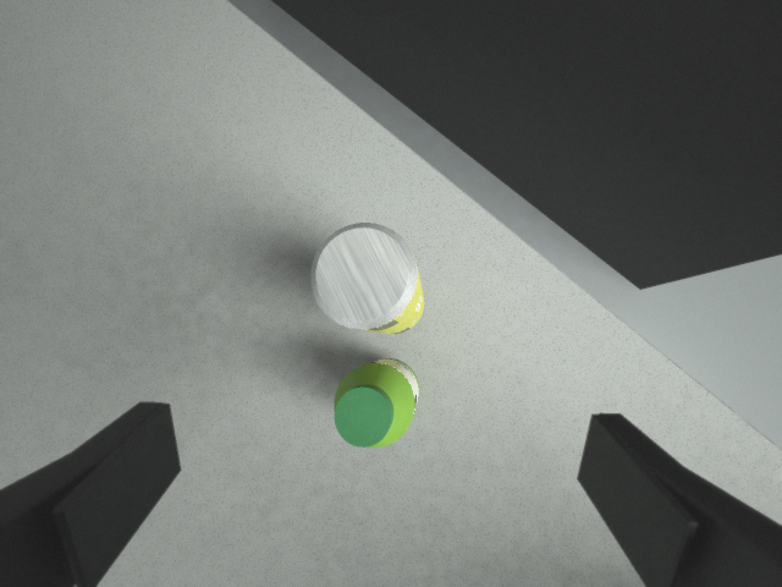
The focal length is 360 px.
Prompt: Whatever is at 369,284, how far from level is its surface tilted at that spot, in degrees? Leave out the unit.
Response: 0

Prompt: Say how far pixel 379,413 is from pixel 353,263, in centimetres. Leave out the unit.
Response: 8

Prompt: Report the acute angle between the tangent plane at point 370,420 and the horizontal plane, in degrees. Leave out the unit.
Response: 0

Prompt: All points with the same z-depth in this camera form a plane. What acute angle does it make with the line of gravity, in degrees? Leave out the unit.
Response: 80

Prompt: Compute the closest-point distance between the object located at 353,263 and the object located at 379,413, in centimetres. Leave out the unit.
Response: 2

